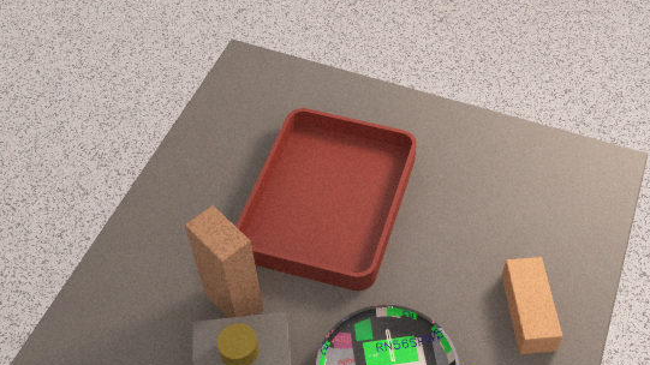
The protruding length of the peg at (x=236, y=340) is 20 millimetres.
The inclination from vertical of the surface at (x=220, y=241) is 90 deg.
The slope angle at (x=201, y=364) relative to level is 0 deg.
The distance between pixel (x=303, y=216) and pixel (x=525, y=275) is 245 millimetres.
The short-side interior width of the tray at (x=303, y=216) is 143 millimetres.
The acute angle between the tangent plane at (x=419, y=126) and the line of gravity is 90 deg.
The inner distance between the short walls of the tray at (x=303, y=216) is 191 millimetres.
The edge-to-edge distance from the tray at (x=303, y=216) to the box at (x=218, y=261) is 22 millimetres.
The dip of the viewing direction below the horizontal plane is 52 deg.
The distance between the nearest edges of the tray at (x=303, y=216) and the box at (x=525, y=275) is 124 millimetres.
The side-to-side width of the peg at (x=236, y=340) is 35 millimetres.
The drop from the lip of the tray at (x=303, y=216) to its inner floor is 23 millimetres.
